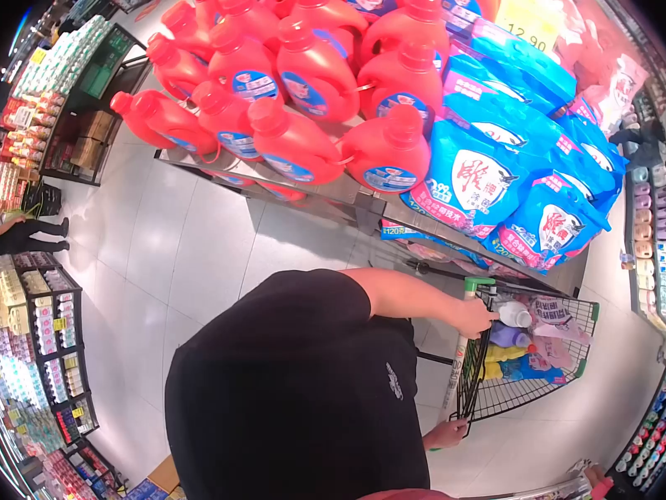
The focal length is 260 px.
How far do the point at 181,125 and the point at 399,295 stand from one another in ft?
2.090

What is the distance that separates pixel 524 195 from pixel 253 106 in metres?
0.573

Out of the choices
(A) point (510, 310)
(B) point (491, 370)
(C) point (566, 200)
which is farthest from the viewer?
(B) point (491, 370)

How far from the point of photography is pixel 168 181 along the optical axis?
5.121 ft

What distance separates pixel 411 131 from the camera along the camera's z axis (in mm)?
355

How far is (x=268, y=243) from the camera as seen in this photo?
1564 mm

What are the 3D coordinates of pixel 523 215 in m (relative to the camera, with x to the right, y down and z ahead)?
(0.448, -0.089, 0.478)

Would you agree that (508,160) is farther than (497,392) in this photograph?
No

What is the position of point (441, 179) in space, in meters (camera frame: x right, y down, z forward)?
(0.234, -0.155, 0.502)

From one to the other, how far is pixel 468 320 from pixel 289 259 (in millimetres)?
1196

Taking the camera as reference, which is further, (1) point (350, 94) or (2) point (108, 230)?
(2) point (108, 230)

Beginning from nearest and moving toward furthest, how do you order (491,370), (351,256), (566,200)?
(566,200)
(491,370)
(351,256)

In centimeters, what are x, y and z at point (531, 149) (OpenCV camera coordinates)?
(43.9, -23.0, 40.7)

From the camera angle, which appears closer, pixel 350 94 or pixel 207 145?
pixel 350 94

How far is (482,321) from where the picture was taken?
0.504 m

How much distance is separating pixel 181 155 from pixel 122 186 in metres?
1.452

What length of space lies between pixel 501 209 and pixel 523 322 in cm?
47.7

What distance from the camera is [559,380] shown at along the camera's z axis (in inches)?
25.74

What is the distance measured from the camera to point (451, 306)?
1.499 ft

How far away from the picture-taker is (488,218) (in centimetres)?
51.6

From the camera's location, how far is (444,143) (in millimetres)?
454

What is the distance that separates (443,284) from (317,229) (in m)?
0.826

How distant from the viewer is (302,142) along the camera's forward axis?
1.480ft
